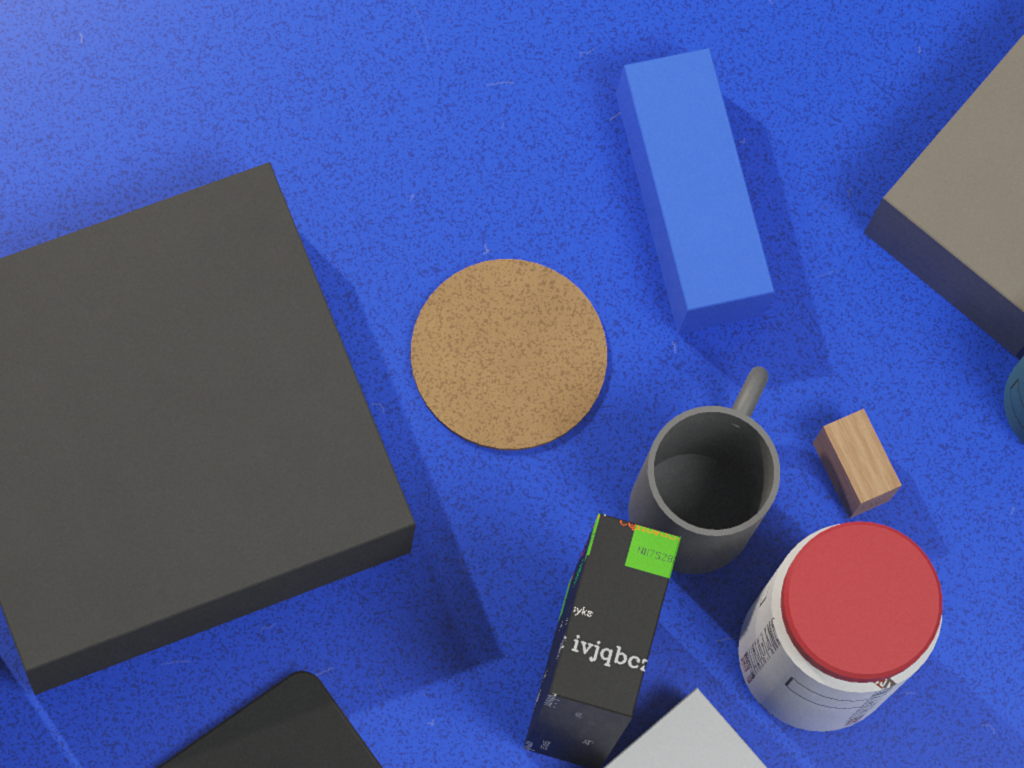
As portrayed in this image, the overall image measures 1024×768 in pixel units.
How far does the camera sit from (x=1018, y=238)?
1740 millimetres

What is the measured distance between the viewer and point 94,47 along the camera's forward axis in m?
1.80

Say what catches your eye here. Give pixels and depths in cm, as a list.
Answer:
- coaster (508,354): 176.6 cm
- block (694,191): 175.1 cm

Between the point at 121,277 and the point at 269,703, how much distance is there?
0.23 metres

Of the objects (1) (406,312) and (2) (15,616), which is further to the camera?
(1) (406,312)

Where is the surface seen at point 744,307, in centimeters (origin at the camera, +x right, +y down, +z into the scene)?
(12.0, -3.9, 175.7)

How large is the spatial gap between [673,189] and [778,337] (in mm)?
99

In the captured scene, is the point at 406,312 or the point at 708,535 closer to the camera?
the point at 708,535

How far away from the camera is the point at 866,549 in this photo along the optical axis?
1.61m

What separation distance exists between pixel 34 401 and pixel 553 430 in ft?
0.88

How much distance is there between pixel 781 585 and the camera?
1.62 metres

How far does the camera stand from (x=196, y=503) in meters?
1.67

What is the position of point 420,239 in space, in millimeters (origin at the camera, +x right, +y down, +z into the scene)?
(-48, -76, 1782)

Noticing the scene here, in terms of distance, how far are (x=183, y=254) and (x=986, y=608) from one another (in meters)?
0.45

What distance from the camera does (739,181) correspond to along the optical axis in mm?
1754

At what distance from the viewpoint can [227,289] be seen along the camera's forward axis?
5.567 ft

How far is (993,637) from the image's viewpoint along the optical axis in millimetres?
1749
